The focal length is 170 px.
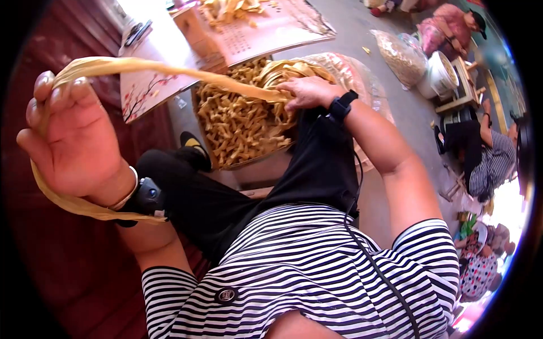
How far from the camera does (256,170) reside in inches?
32.04

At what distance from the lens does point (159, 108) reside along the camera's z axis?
28.81 inches

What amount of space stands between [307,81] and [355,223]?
0.342 metres

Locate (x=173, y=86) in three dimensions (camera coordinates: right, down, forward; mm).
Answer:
(-210, -161, 330)

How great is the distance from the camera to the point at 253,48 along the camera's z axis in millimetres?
343

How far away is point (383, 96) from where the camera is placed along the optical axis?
551mm

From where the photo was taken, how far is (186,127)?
33.27 inches

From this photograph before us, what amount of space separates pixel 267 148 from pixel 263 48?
32.2 cm

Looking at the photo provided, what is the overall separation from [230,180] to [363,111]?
0.648 meters

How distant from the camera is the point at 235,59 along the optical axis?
13.17 inches

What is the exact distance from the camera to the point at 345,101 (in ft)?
0.925

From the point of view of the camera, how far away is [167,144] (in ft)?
2.479

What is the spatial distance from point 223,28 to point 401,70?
3.895 feet

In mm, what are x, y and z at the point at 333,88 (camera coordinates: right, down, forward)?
(134, -139, 311)

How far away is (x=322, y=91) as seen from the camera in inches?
12.34

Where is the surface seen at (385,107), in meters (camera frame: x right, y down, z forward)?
(0.480, -0.199, 0.559)
